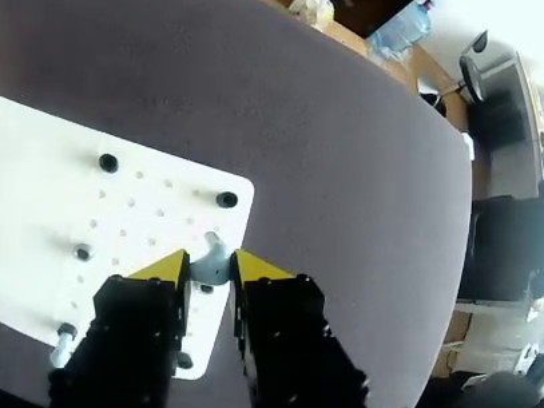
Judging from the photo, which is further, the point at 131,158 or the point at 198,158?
the point at 198,158

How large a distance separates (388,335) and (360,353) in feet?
0.140

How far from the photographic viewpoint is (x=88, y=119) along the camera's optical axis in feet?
0.512

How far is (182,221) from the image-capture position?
0.179 metres

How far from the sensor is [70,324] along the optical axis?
0.141 metres

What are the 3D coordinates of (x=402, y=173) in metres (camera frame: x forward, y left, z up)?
(0.287, -0.145, 0.027)

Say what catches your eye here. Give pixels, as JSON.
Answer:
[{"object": "small pale grey earbud", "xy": [205, 262]}]

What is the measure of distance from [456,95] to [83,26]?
242.0cm

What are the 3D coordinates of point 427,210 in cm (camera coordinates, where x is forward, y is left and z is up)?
(30.7, -18.9, -1.6)

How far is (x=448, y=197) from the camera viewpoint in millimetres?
335

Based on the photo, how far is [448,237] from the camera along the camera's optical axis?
332mm

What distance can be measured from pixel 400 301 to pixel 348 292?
0.088 metres

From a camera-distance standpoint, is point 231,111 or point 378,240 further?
point 378,240

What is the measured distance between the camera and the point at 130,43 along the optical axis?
168mm

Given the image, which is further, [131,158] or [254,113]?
[254,113]

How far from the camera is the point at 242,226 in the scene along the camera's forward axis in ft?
0.647

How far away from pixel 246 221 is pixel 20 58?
0.216m

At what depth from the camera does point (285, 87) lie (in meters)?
0.225
